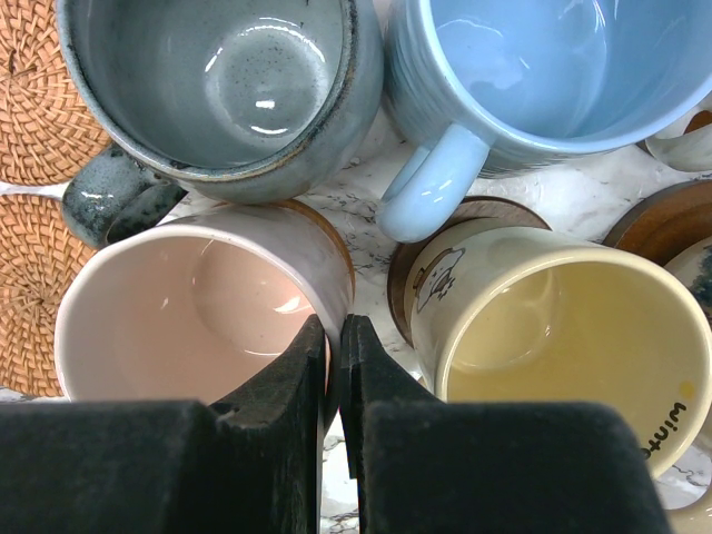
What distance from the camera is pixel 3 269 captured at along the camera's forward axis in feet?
0.718

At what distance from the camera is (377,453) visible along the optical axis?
1.29 inches

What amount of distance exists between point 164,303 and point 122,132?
81 millimetres

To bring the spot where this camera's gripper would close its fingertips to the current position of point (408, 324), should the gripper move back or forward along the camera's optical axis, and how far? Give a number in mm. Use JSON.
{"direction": "forward", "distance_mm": 66}

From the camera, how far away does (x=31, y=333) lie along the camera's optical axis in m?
0.225

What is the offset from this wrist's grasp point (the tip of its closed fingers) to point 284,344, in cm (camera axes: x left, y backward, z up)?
(3.0, -6.8, -1.9)

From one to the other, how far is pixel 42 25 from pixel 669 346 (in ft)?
0.922

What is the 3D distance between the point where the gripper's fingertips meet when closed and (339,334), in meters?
0.021

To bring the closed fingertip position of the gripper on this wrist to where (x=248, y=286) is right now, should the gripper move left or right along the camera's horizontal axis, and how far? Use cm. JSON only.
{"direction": "left", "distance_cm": 4.5}

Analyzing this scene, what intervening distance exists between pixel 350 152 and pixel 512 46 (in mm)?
100

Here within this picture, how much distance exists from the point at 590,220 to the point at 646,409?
105mm

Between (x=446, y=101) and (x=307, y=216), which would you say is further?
(x=307, y=216)

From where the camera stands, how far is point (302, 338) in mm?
118

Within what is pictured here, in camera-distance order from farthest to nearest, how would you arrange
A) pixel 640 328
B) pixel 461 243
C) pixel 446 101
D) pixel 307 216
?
pixel 307 216
pixel 461 243
pixel 640 328
pixel 446 101

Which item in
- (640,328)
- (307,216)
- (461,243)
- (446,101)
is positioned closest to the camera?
(446,101)

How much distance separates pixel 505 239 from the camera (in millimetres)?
149

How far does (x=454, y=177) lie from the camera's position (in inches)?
5.16

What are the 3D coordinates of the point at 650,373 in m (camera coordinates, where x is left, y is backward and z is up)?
(-0.097, -0.143, -0.035)

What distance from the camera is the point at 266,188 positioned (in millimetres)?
134

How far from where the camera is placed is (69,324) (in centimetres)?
13.0

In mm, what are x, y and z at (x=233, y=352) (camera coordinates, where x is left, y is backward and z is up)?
(61, -212, -40)

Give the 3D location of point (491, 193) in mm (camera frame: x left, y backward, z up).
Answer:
(-65, -214, 37)

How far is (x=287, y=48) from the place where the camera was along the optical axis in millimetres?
188

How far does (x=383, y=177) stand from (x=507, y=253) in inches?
3.77

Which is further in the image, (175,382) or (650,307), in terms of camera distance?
(175,382)

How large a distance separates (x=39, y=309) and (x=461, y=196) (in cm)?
21.9

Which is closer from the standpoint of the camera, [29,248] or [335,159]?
[335,159]
